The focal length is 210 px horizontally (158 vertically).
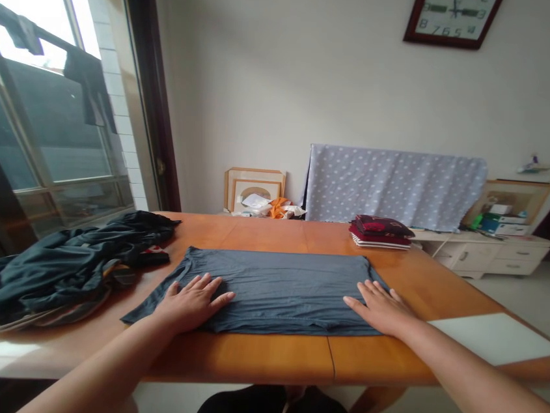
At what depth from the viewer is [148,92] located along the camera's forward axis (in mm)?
1320

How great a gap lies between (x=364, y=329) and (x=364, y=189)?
1343 millimetres

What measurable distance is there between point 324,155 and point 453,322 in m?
1.306

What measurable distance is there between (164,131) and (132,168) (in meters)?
0.416

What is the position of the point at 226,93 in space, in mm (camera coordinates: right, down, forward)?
(-295, -940, 1397)

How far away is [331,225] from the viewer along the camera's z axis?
39.21 inches

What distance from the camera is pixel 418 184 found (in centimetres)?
150.4

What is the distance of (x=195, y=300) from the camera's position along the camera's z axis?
1.269ft

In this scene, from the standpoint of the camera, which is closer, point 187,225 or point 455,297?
point 455,297

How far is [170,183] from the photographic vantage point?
1553 millimetres

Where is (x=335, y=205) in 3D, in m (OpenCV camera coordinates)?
(0.475, -0.005, 1.580)

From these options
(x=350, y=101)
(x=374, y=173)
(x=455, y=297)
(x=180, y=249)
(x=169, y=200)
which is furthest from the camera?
(x=169, y=200)

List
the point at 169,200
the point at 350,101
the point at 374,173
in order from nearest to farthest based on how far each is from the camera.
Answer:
the point at 350,101 → the point at 374,173 → the point at 169,200

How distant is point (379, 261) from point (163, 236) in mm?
723

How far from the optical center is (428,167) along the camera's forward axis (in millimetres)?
1416

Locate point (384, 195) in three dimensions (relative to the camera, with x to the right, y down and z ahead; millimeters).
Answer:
(847, -111, 1536)

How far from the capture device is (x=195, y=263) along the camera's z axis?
581 millimetres

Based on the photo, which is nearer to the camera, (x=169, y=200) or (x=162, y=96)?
(x=162, y=96)

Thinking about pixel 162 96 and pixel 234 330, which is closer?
pixel 234 330

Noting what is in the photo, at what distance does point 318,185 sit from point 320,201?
17.5cm

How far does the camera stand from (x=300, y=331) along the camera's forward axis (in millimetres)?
356

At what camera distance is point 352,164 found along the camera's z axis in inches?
56.75

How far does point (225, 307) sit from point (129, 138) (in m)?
1.532
